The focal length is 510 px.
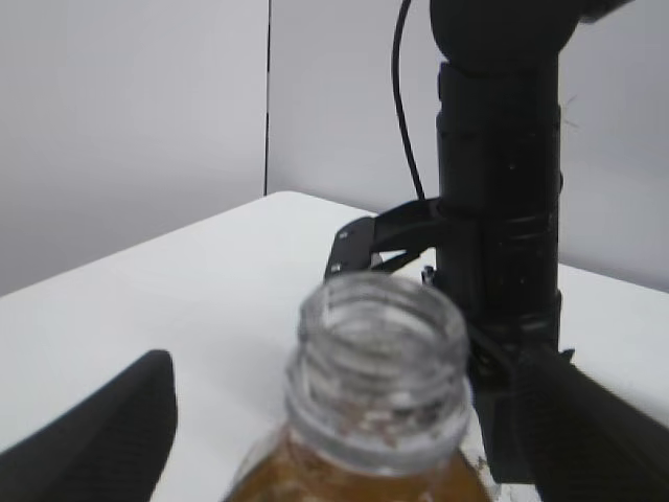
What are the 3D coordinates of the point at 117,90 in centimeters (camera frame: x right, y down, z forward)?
(-22.8, -15.1, 53.5)

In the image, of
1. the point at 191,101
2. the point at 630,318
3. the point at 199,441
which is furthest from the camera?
the point at 191,101

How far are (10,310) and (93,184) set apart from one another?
0.701 ft

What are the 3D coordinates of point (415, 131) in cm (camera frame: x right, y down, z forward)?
(9.3, -12.6, 61.4)

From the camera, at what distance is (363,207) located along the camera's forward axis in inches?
26.78

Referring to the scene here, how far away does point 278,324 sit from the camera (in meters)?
0.395

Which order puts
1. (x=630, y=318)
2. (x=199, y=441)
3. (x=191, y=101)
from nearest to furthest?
(x=199, y=441) → (x=630, y=318) → (x=191, y=101)

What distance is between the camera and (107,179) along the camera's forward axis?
1.833 ft

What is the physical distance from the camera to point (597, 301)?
1.531ft

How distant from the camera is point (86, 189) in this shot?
1.781 ft

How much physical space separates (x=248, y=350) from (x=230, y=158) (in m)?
0.399

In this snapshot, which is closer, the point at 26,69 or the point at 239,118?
the point at 26,69

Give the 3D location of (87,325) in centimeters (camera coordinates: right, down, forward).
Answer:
(-17.5, 6.2, 36.2)

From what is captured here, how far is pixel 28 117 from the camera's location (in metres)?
0.474

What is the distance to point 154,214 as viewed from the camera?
627mm

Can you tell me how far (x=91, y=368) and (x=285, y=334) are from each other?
131 millimetres

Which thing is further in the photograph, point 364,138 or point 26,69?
point 364,138

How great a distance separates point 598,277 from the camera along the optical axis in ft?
1.699

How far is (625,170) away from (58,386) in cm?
51.2

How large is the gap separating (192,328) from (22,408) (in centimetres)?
11.6

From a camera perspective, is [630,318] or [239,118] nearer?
[630,318]

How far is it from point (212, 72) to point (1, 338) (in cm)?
40.2

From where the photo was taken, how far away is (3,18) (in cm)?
43.5
